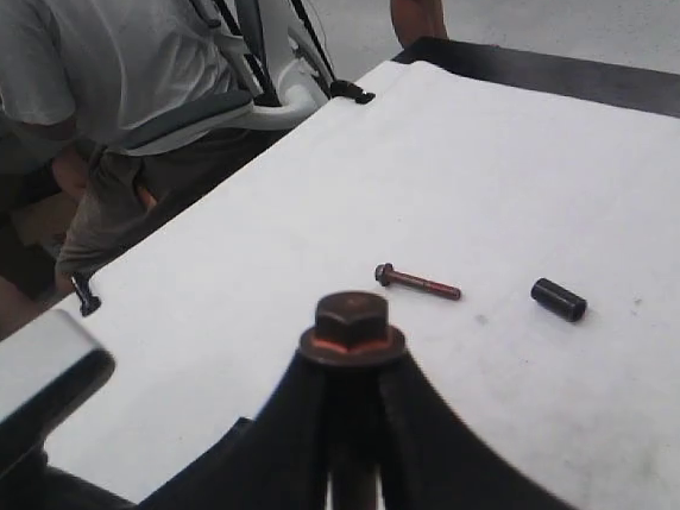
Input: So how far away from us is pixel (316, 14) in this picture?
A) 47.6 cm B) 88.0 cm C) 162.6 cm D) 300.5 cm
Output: D
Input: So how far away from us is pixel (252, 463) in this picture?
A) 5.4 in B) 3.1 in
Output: B
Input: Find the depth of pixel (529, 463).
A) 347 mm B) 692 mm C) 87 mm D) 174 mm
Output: A
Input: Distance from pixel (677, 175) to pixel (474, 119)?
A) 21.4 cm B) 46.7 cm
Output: A
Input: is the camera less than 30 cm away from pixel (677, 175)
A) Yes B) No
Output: B
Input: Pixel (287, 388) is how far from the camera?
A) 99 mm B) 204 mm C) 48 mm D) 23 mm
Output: A
